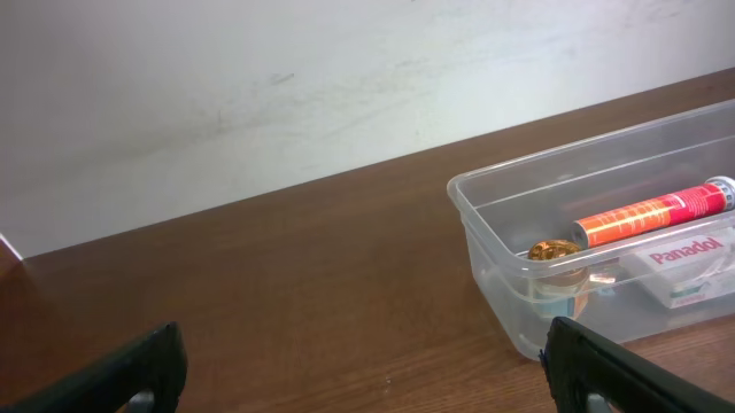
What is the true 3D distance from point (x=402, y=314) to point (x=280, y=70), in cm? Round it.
40

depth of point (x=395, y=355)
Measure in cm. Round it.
30

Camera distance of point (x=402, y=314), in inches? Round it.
13

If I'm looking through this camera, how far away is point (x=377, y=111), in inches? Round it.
23

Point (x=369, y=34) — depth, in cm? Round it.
54

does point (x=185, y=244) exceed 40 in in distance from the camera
No.

